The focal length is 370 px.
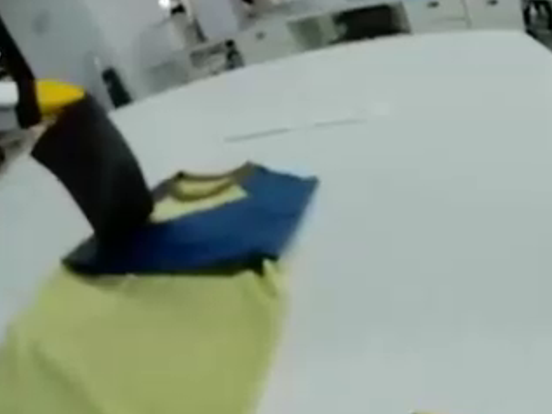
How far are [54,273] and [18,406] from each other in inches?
8.78

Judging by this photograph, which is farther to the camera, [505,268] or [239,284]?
[239,284]

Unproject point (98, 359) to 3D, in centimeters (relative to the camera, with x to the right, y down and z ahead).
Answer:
(-16.7, 14.5, 30.2)

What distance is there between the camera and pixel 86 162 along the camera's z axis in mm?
348

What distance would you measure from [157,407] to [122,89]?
303.7 cm

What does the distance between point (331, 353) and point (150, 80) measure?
312.9 cm

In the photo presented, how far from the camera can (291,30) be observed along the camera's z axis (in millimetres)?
2353

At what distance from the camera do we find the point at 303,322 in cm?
28.2

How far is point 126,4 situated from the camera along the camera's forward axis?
2.765 m

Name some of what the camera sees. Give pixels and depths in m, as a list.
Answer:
- shirt [164, 315]: 0.330 m
- collar [208, 185]: 0.524 m

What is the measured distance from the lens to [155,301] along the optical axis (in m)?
0.351

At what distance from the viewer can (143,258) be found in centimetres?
41.6

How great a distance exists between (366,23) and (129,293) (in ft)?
10.982

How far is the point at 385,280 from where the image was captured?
0.964ft

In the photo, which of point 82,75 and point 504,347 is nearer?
point 504,347

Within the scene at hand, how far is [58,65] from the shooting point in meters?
2.756

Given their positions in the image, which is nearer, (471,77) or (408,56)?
(471,77)

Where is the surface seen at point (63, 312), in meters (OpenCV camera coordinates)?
(-0.254, 0.124, 0.380)
